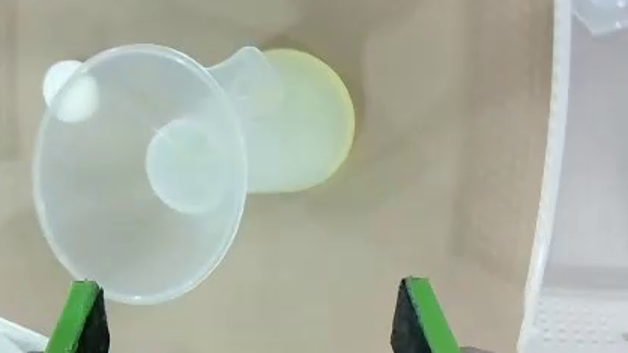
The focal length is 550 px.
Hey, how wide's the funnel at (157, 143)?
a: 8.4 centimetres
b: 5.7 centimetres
a
